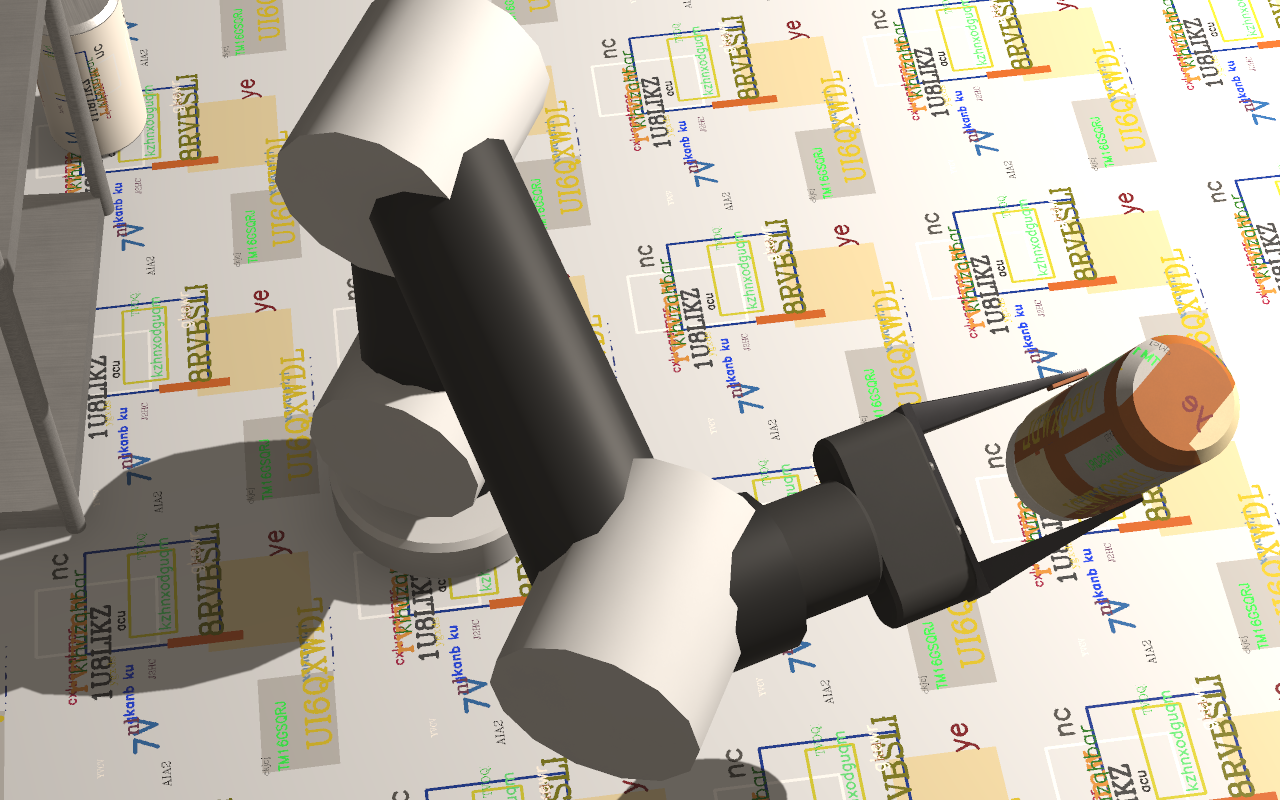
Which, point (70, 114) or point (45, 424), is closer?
point (45, 424)

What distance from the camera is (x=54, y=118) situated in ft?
5.94

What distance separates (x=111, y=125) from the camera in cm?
181.2

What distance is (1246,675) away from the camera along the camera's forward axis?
61.98 inches

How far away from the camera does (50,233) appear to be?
1.77 m

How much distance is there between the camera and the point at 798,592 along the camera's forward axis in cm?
128.4

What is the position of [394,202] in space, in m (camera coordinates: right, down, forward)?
(-0.122, -0.098, 1.356)

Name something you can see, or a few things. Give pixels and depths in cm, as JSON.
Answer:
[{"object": "jar", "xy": [1124, 429], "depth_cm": 131.2}]

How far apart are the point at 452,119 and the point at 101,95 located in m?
0.51

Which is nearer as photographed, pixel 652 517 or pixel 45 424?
pixel 652 517

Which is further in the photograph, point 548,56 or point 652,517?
point 548,56

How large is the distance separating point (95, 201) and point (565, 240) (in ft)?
1.01

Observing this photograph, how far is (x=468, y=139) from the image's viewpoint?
1360 millimetres

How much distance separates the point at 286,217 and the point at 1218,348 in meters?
0.61

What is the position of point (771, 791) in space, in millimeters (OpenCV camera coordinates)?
(74, 221, 1534)

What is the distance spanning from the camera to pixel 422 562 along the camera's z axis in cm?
160.8

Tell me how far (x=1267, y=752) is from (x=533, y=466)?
50.7cm

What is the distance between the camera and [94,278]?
5.757ft
